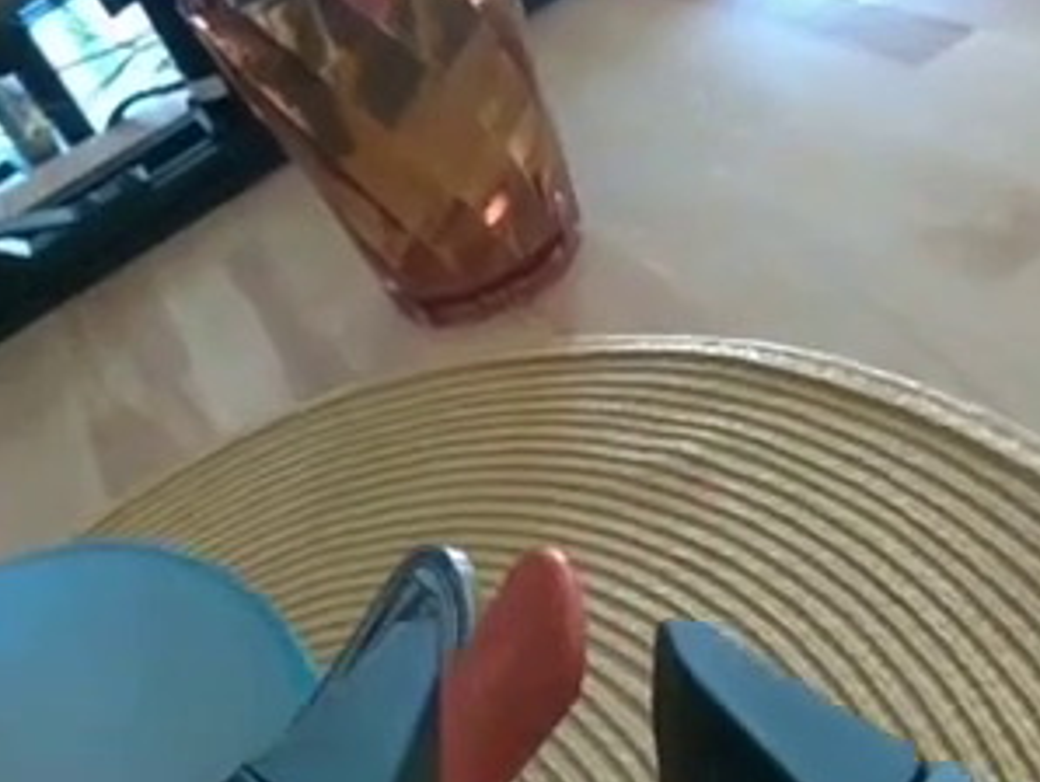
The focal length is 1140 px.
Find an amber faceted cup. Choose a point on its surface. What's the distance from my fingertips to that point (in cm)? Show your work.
Where the fingertips would meet: pixel (573, 682), depth ≈ 10.9 cm
Amber faceted cup: pixel (354, 1), depth ≈ 27.8 cm
Ahead = object depth - fingertip depth = 27.8 - 10.9 = 16.9 cm
Right of the fingertips ≈ -3.7 cm
Down from the fingertips ≈ -13.8 cm
Straight-line distance = √(ahead² + right² + down²) = √(16.9² + (-3.7)² + (-13.8)²) = 22.1 cm
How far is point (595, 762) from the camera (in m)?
0.217
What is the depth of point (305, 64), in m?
0.289
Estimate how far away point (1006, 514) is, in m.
0.216
